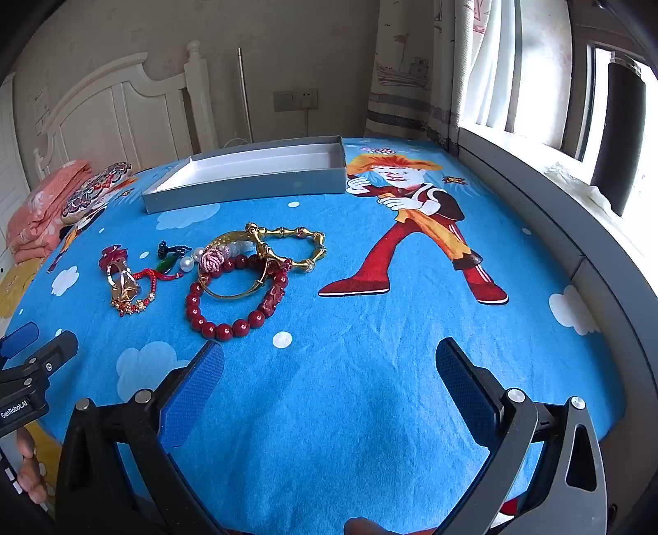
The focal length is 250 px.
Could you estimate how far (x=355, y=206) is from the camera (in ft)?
0.87

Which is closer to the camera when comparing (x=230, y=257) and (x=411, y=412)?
(x=411, y=412)

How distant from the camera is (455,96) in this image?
34.2cm

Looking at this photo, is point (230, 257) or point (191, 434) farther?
point (230, 257)

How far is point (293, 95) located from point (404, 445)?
1.06m

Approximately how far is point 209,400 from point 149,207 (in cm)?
30.2

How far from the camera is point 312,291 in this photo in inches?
7.19

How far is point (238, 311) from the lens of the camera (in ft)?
0.56

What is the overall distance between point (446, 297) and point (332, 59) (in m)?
0.98

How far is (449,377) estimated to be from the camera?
3.65 inches

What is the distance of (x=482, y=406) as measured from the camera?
0.209ft

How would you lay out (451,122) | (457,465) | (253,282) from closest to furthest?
(457,465)
(253,282)
(451,122)

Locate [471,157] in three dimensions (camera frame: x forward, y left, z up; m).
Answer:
(0.360, -0.247, 0.200)

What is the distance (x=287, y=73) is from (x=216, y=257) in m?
0.93

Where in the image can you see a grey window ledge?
(576, 246)

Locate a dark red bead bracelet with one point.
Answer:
(230,304)

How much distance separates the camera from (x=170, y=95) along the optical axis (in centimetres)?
69.2

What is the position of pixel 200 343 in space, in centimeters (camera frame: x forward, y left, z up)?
(15.1, 8.8, -4.8)

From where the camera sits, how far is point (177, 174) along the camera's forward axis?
362 millimetres
